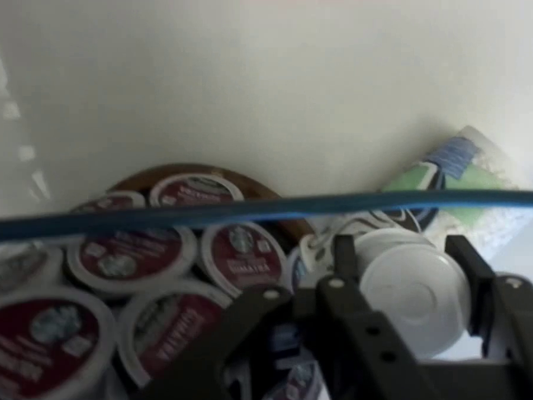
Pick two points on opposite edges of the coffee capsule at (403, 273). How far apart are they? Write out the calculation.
Real size ≈ 4.8 cm
Endpoints: (367, 233), (461, 336)
Size in pixels = sqrt((461 - 367)^2 + (336 - 233)^2) = 139 px
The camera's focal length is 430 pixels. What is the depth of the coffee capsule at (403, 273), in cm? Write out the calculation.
Distance from the camera = focal length * real size / size in pixels = 430 * 4.8 / 139 = 14.8 cm
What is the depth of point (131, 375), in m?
0.144
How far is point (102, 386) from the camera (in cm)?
13.9
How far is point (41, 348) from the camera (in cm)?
13.9
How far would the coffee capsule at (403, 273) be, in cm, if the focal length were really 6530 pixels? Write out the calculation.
Distance from the camera = focal length * real size / size in pixels = 6530 * 4.8 / 139 = 225.5 cm
